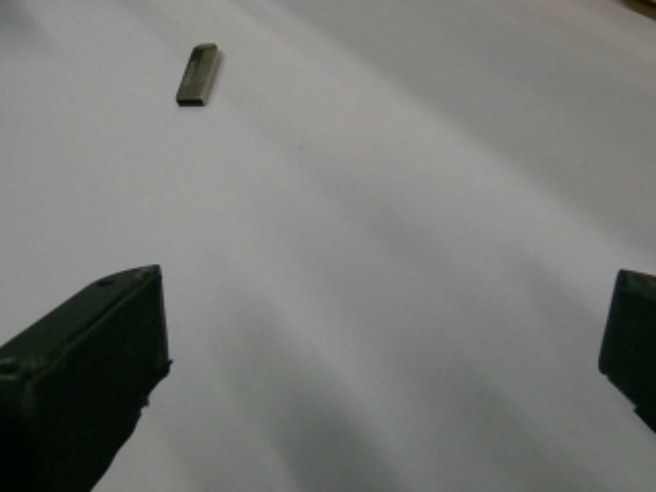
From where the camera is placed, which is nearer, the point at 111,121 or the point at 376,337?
the point at 376,337

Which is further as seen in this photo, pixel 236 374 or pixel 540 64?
pixel 540 64

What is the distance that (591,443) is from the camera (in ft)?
0.378

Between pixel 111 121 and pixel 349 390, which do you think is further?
pixel 111 121

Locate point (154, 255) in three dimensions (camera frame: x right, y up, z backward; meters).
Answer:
(-0.061, -0.003, -0.158)

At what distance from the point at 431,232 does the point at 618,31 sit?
14.3cm

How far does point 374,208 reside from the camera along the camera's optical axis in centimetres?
16.0

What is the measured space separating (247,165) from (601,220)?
0.427 feet

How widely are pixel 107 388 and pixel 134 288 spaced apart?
0.017 metres

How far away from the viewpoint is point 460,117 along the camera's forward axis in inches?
7.09

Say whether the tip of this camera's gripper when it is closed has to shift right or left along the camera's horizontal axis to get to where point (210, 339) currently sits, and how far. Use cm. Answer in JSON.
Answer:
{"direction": "left", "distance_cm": 4.8}

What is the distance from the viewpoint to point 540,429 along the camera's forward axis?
118mm

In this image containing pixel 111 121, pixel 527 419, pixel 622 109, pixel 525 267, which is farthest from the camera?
pixel 111 121

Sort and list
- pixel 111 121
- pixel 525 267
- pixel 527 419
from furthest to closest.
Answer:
pixel 111 121 > pixel 525 267 > pixel 527 419

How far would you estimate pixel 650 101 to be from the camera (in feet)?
0.578

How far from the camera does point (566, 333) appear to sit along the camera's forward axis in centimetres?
13.1

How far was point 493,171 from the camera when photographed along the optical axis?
0.164m

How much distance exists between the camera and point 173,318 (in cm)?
14.5

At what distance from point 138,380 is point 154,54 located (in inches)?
7.55

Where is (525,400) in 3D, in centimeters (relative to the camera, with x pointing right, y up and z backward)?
(5.5, -4.3, -12.2)

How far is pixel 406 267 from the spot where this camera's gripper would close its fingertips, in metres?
0.038

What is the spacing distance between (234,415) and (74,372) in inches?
2.90

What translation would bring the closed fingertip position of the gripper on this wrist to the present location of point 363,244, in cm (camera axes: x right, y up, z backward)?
(0.1, 0.7, -4.1)

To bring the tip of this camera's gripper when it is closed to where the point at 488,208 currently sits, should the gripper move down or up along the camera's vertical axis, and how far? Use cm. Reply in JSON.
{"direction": "up", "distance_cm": 2.0}

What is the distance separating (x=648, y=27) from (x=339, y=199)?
169mm

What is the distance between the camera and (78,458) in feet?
0.201

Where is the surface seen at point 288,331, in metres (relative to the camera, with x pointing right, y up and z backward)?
(-0.012, -0.026, -0.139)
